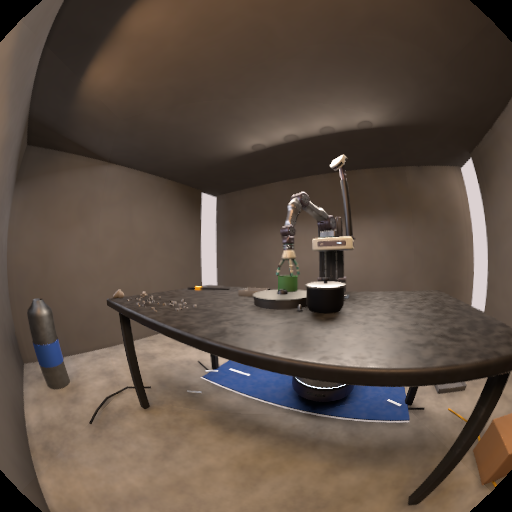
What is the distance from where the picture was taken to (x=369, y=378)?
0.31m

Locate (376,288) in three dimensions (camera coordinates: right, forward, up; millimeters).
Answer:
(1663, 2407, -449)

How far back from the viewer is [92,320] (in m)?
1.73

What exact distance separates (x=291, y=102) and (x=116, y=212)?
7.609 feet

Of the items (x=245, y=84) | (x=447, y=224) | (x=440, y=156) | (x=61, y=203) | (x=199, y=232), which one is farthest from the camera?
(x=199, y=232)

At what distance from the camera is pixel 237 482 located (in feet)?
1.67

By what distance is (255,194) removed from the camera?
3.39m

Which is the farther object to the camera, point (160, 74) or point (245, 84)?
point (245, 84)

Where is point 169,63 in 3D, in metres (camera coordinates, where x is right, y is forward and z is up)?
(-0.564, 0.788, 1.255)

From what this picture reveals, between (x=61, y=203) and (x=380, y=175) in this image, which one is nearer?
(x=61, y=203)

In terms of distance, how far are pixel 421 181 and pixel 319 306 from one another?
8.974 feet

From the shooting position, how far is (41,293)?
1.21 meters

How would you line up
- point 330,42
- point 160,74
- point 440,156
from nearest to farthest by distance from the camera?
point 330,42
point 160,74
point 440,156

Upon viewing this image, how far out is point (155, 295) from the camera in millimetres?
1221

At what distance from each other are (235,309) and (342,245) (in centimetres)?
76.1

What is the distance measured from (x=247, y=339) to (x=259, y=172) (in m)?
2.69

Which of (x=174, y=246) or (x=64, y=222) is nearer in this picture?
(x=64, y=222)

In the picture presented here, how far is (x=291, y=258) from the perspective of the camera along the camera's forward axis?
1041 mm

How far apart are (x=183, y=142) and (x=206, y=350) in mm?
2097

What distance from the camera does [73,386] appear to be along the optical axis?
941 mm

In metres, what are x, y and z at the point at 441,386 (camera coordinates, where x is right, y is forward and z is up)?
(1.490, 0.862, -1.048)

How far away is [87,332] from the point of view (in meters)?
1.65

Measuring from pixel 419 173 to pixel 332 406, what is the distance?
3.02 metres
